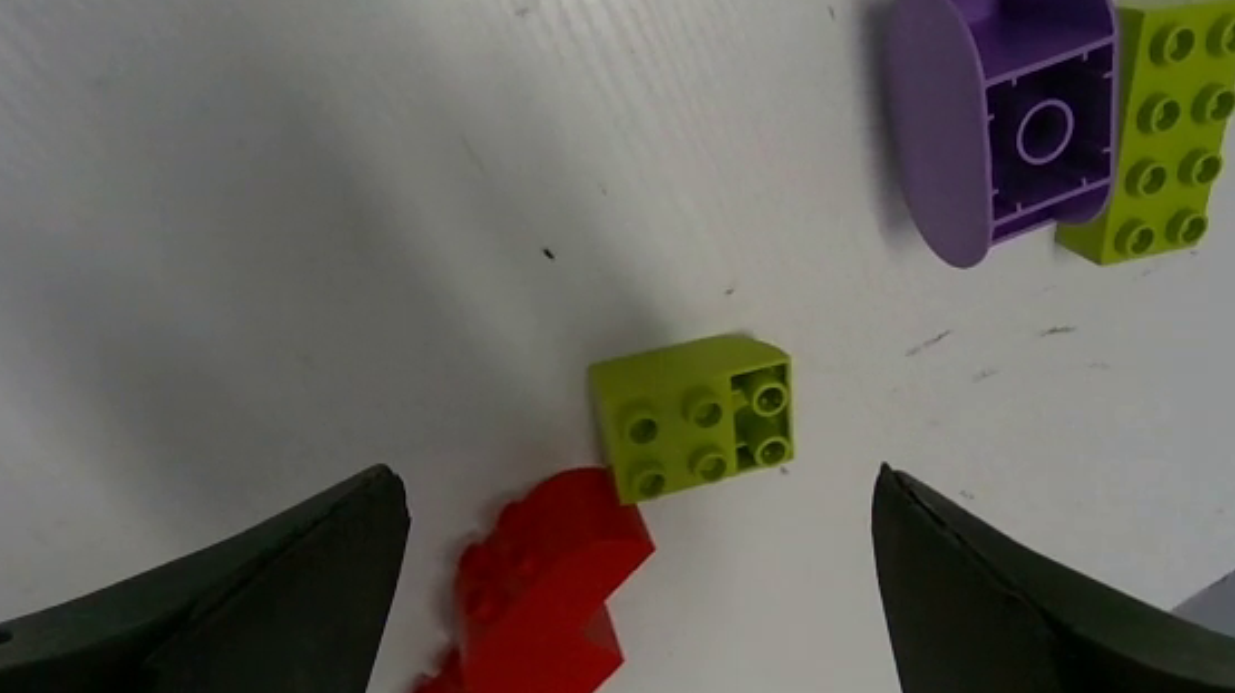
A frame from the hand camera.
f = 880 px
1. Which side of the purple brick located at (1002, 50) is the green lego located at (696, 413) on, left or right?
A) right
B) left
B) left
2. If you rotated the image a half turn, which side of the green lego located at (696, 413) would the purple brick located at (1002, 50) be on, right or left?
A) left
B) right
A) left
3. Pushing a blind up over this picture from the bottom, which disappears first: the green lego located at (696, 413) or the purple brick located at (1002, 50)?
A) the purple brick
B) the green lego
B) the green lego
4. If the photo is rotated 90 degrees clockwise, which ends up farther left: the purple brick located at (1002, 50) or the green lego located at (696, 413)?
A) the green lego
B) the purple brick
A) the green lego
